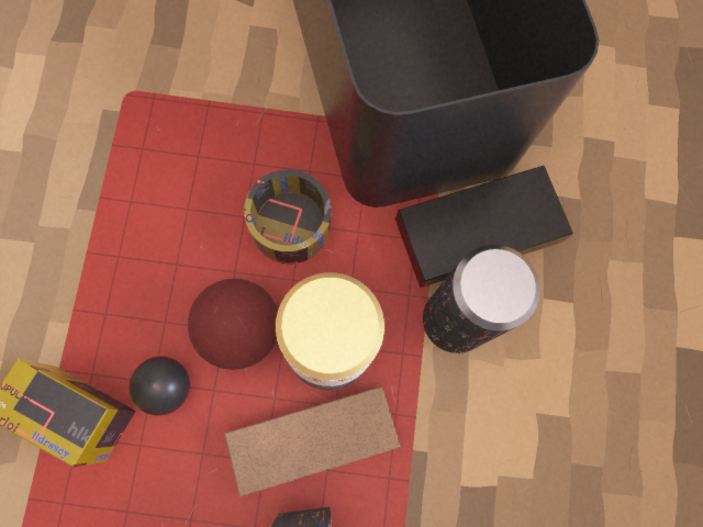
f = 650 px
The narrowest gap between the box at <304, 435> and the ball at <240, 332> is 4.1 cm.
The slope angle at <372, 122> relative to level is 90°.
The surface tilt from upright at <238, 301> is 66°.
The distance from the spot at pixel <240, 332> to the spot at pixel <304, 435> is 9.2 cm.
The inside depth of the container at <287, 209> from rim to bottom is 3.7 cm.
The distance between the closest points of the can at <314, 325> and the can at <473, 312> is 4.3 cm.
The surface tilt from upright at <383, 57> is 90°.
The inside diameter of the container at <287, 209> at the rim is 5.6 cm.
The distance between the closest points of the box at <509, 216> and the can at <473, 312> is 0.7 cm.
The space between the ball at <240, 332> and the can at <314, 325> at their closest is 0.5 cm.
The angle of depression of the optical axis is 76°.
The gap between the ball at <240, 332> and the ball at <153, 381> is 1.6 cm.
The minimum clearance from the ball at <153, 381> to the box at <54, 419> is 0.7 cm.
